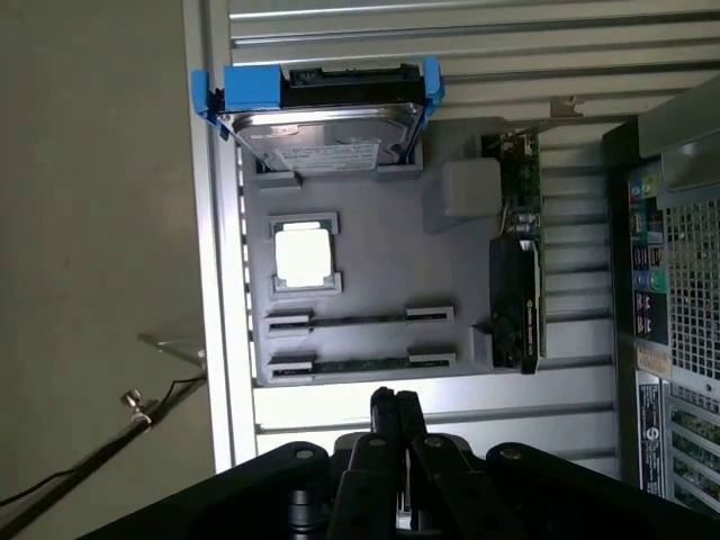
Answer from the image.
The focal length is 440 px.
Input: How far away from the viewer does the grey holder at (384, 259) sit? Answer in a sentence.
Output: The photo places the grey holder at (384, 259) at a depth of 35.6 cm.
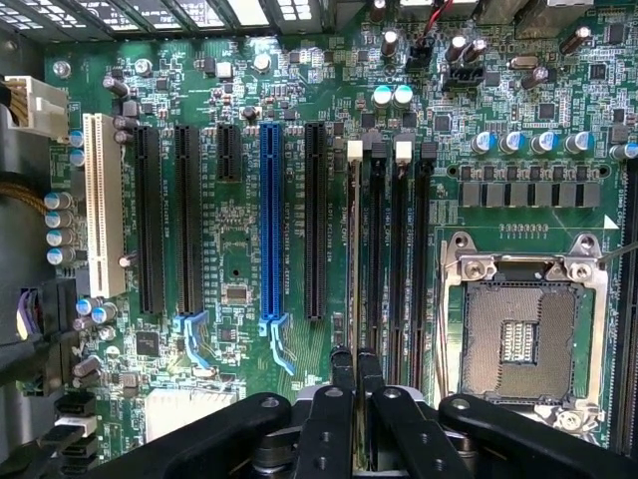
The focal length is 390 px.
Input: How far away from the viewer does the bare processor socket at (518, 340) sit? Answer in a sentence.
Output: The photo places the bare processor socket at (518, 340) at a depth of 18.3 cm.
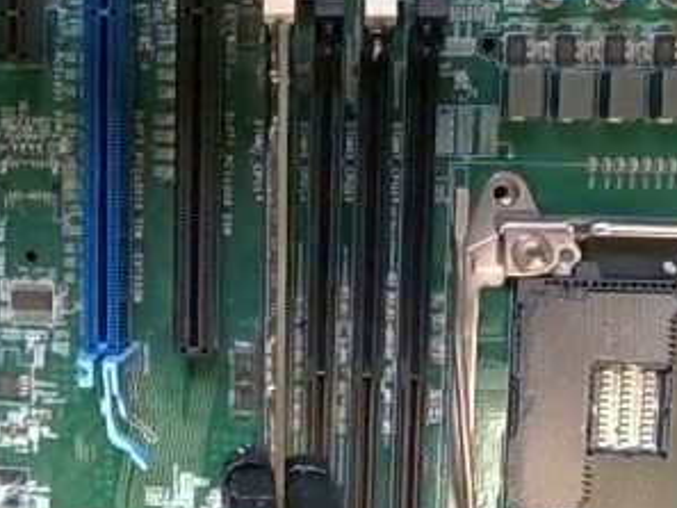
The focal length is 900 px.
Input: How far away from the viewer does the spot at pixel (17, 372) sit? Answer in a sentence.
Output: The photo places the spot at pixel (17, 372) at a depth of 20.5 cm.
